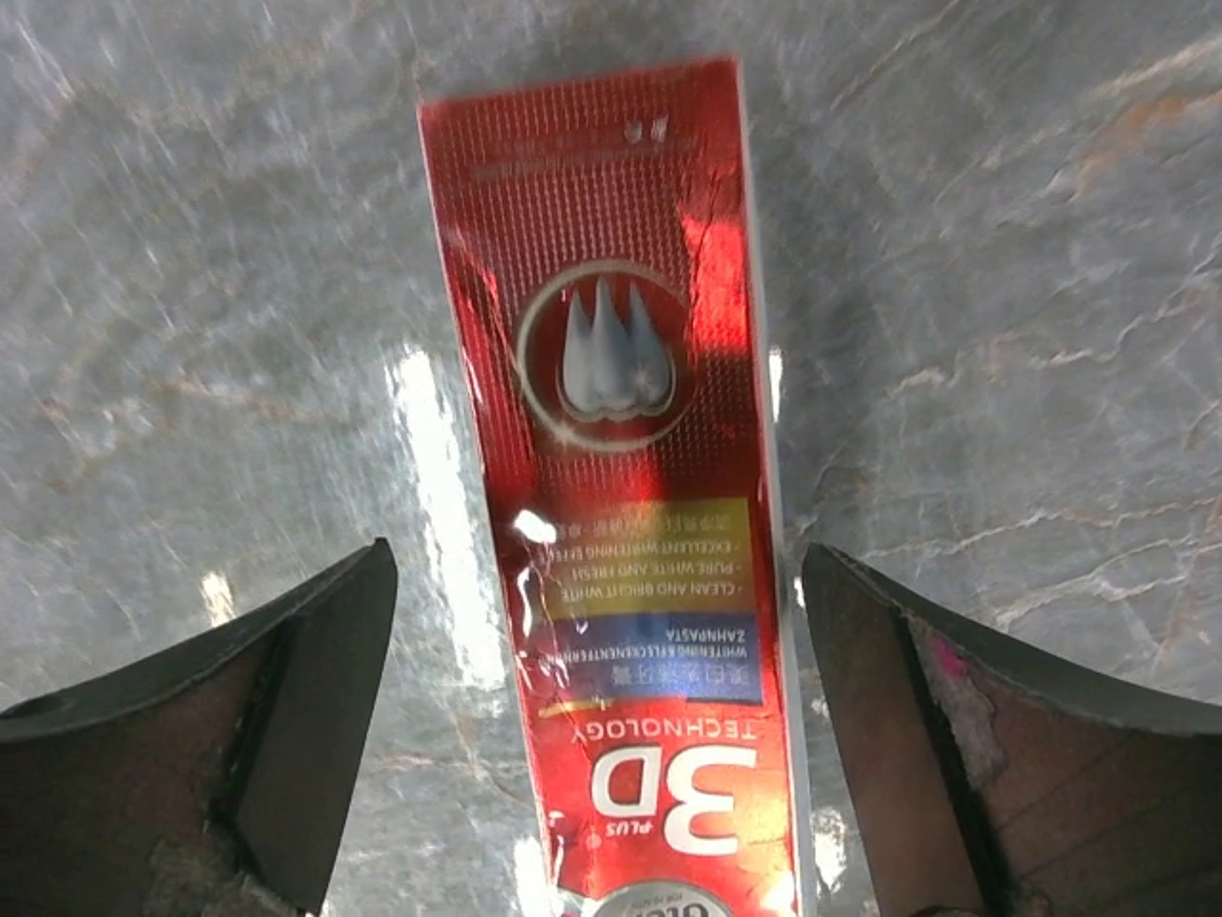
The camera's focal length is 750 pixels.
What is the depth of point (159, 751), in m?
0.071
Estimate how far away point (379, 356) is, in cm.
18.3
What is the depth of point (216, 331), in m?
0.185
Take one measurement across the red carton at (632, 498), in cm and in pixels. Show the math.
True size ≈ 5.4 cm
Endpoints: (490, 513), (771, 485)
Size in the image = sqrt((771 - 490)^2 + (513 - 485)^2) = 282 px
